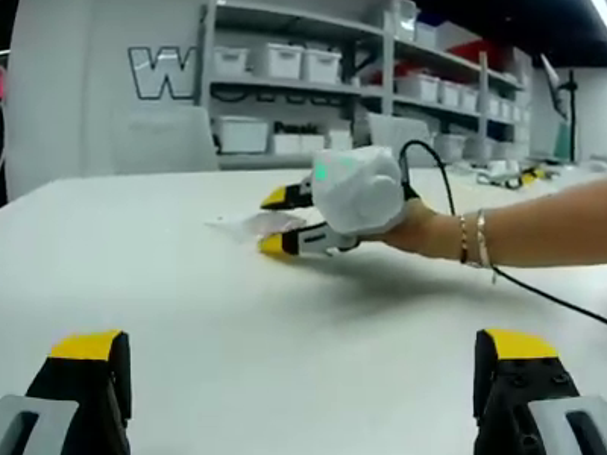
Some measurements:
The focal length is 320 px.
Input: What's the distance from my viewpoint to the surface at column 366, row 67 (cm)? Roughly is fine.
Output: I'd say 302cm.
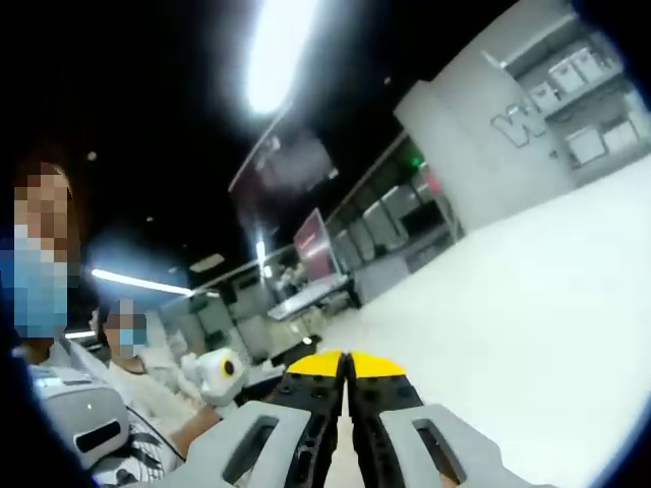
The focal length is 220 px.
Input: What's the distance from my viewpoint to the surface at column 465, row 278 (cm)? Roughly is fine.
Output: I'd say 50cm.
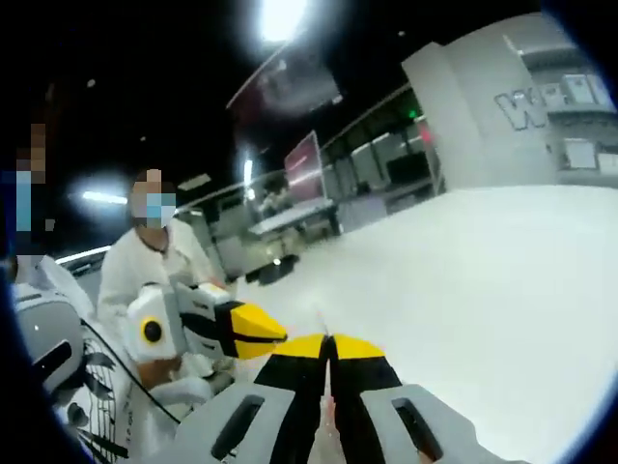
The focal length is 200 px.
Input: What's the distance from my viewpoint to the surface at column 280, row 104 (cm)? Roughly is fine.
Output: I'd say 62cm.
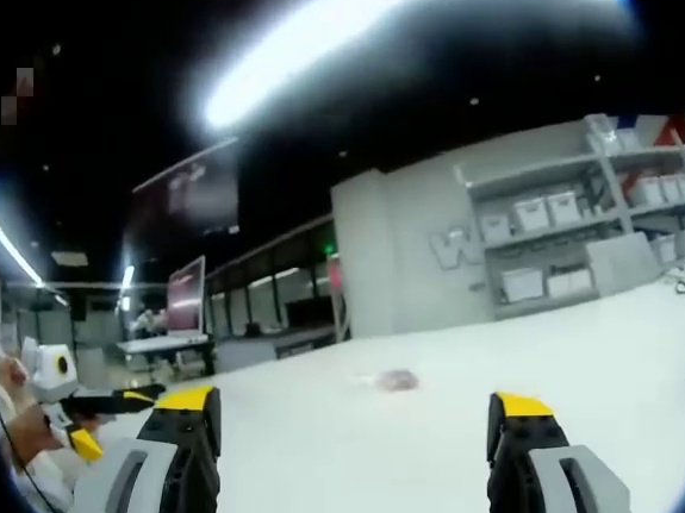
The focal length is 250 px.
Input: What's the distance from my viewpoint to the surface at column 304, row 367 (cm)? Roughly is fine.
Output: I'd say 72cm.
